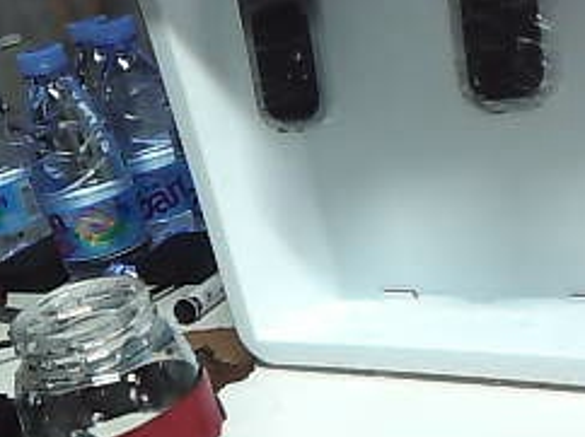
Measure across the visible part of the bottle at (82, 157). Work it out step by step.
True size ≈ 6.5 cm
Opposite edges: (32, 176), (116, 146)
Size in the image = sqrt((116 - 32)^2 + (176 - 146)^2) = 89 px
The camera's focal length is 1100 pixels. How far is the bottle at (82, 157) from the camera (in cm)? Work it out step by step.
Distance = focal length * true size / size in the image = 1100 * 6.5 / 89 = 80.3 cm
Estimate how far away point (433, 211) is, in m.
0.526
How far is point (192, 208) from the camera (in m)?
0.819
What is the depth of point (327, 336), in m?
0.560
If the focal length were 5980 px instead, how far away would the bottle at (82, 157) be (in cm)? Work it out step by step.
Distance = focal length * true size / size in the image = 5980 * 6.5 / 89 = 436.7 cm
